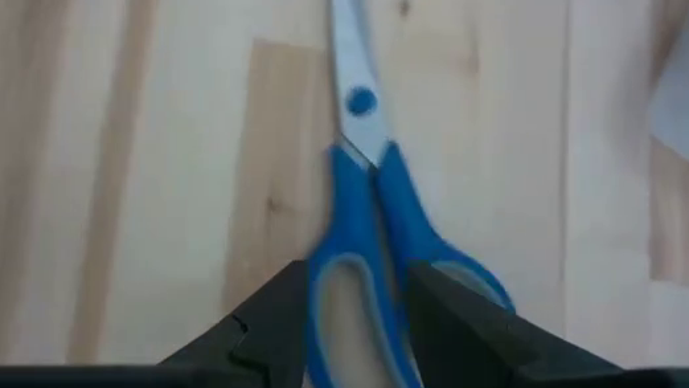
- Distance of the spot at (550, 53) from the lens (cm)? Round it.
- Approximately 19 centimeters.
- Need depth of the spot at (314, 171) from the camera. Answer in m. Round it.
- 0.15 meters or so.
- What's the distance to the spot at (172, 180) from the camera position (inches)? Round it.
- Its depth is about 5 inches.
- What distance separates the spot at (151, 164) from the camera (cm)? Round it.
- About 14 centimeters from the camera.
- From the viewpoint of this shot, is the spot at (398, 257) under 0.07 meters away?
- No
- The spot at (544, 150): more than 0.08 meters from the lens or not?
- Yes
